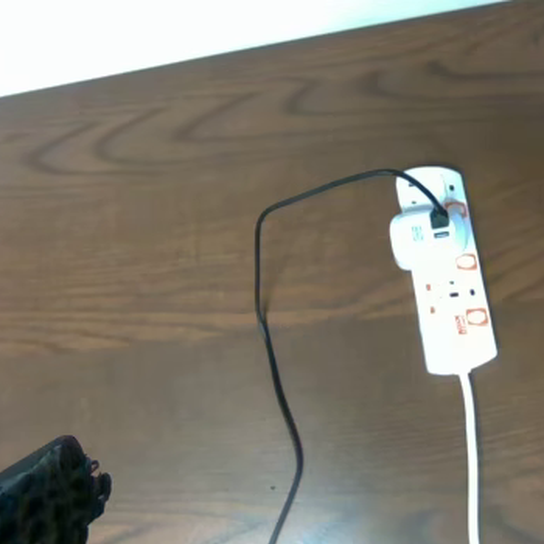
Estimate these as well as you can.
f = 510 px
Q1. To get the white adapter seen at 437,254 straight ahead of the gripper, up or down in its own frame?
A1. down

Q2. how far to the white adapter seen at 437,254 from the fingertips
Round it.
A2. 39cm

